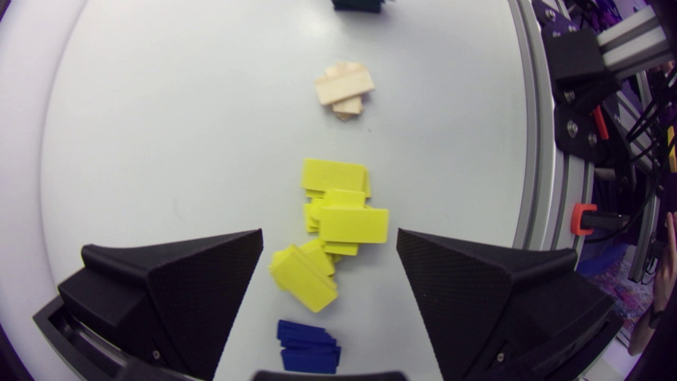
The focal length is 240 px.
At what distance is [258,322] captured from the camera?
0.18m

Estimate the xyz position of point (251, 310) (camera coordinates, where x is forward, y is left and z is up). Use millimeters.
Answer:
(186, 70, -125)

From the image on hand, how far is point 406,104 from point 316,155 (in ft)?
0.27

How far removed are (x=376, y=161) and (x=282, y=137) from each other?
2.90 inches

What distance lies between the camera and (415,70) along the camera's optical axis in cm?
17.3

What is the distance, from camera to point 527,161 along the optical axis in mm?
162

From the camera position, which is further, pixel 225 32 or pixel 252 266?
pixel 225 32

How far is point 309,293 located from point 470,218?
0.14 meters

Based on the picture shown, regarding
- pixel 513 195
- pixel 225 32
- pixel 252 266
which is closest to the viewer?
pixel 252 266

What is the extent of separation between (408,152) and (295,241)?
11.0 centimetres

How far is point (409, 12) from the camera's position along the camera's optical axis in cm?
17.3

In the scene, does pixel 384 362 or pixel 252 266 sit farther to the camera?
pixel 384 362

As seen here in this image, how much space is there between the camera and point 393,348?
174 mm

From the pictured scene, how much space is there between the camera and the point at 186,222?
19.1cm

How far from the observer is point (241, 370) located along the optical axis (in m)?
0.19

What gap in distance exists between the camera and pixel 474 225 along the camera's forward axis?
0.17 meters

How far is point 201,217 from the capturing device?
0.19m

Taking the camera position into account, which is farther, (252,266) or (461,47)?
(461,47)

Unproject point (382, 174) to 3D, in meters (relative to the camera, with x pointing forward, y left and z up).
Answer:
(0.175, -0.040, -0.001)

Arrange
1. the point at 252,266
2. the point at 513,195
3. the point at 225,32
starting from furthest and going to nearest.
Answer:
the point at 225,32 > the point at 513,195 > the point at 252,266

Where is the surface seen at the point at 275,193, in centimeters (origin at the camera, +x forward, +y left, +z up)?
(18.3, 4.0, -1.6)

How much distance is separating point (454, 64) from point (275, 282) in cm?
23.8

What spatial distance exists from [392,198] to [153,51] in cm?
30.1
